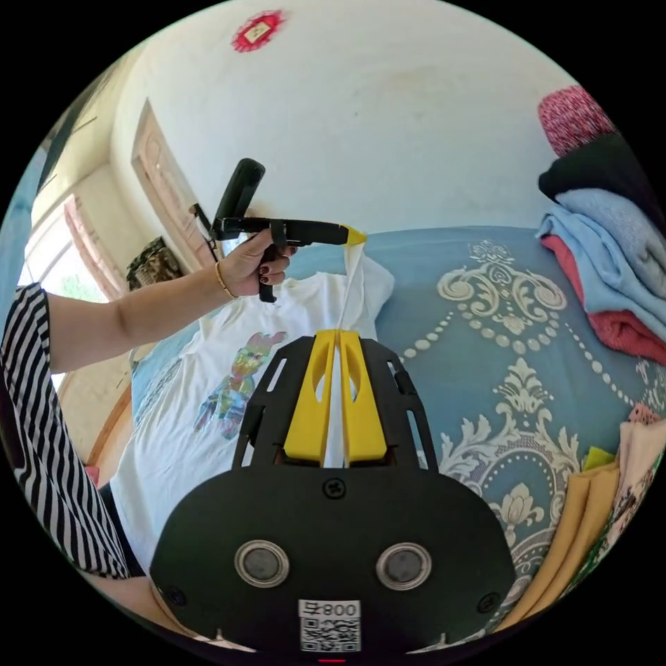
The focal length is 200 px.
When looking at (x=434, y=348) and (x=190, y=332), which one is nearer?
(x=434, y=348)

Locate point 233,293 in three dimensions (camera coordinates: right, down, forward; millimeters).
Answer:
(-145, -58, 265)

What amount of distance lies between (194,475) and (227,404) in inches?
5.42

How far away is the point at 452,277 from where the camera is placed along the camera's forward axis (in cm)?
32.0

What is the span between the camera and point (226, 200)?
0.20 meters

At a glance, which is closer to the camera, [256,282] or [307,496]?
[307,496]

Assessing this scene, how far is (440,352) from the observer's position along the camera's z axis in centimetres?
22.7

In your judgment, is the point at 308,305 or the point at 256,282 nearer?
the point at 256,282

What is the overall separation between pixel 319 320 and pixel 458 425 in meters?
0.29

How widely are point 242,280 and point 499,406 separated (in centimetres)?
34.9

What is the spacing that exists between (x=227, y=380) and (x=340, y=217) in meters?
0.64

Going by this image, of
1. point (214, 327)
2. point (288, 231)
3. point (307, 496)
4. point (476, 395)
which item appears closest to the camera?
point (307, 496)

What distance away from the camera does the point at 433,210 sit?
1.582 feet

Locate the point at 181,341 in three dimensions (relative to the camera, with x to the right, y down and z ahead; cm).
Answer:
(-61.7, 2.8, 66.9)

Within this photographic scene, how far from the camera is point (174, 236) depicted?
5.099ft

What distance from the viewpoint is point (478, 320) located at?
0.23 m

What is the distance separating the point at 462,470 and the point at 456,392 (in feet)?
0.27

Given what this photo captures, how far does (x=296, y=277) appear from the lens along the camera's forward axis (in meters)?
0.59

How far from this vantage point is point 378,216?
0.59 m

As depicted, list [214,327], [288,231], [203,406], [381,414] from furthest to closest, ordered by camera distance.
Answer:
[214,327], [203,406], [288,231], [381,414]

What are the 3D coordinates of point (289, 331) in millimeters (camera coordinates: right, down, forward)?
(-88, -4, 391)

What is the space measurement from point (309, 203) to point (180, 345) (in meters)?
0.75

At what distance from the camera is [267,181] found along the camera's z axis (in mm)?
667
